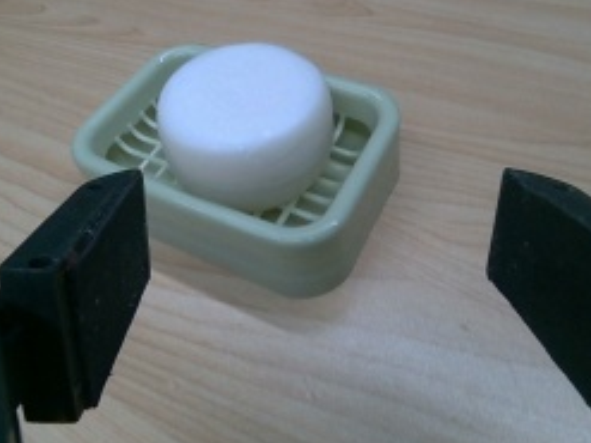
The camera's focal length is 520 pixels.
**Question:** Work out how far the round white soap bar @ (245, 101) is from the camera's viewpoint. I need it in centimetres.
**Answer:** 18.3 cm, roughly.

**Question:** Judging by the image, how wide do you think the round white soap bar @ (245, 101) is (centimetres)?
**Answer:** Somewhere near 6.1 cm.

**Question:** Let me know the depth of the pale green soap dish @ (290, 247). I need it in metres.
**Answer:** It's 0.170 m away.

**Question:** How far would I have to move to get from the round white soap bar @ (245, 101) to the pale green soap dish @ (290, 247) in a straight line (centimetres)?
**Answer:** 5.4 cm or so.

